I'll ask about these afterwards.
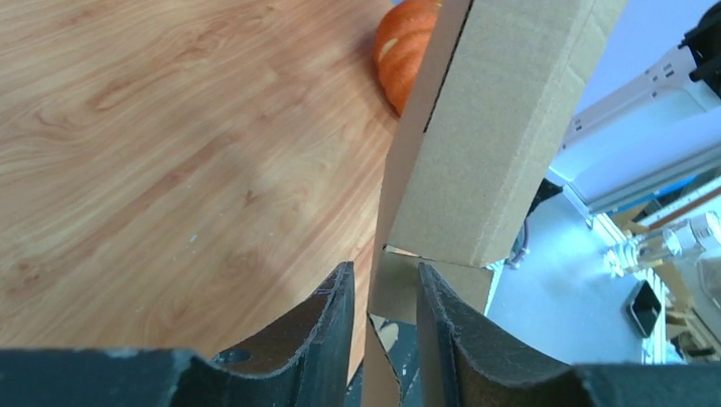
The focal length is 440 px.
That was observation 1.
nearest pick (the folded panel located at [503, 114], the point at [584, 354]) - The folded panel located at [503, 114].
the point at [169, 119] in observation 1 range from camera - 18 inches.
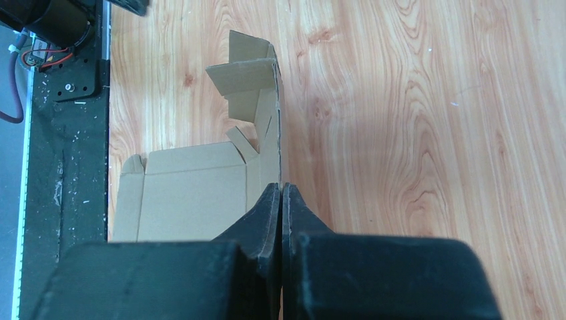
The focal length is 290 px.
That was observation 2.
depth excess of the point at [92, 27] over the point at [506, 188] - 4 inches.
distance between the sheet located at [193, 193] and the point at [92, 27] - 11 inches.
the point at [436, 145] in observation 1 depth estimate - 6 inches.
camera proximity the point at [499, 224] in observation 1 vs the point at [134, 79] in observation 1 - The point at [499, 224] in observation 1.
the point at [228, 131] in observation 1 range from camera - 19 inches.
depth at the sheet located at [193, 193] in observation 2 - 13 inches.
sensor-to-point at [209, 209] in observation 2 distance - 13 inches.
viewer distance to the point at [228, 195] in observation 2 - 12 inches.
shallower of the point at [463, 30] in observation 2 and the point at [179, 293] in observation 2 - The point at [179, 293] in observation 2.
